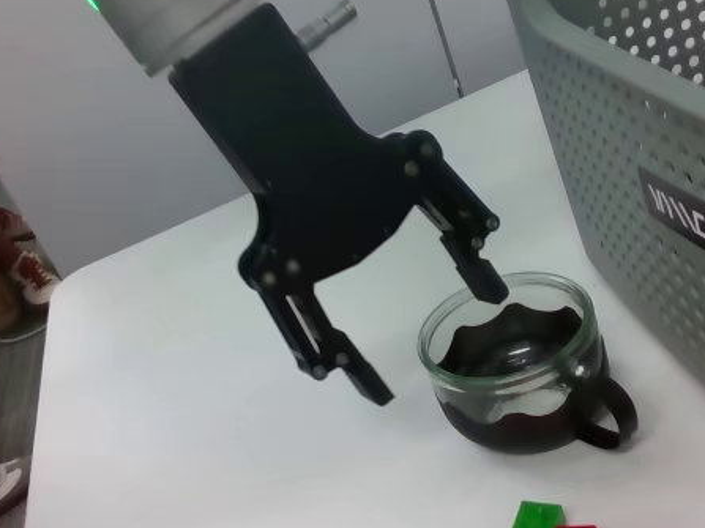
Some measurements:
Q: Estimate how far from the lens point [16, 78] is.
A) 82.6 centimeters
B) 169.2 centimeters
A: A
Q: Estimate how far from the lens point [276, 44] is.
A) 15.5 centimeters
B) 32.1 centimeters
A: B
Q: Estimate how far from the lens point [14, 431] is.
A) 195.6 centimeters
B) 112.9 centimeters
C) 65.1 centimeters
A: A
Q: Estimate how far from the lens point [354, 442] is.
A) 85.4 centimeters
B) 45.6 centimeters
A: B
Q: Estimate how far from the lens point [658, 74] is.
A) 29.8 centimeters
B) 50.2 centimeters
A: A
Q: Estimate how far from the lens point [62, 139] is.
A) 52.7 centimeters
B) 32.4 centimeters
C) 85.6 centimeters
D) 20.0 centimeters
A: C
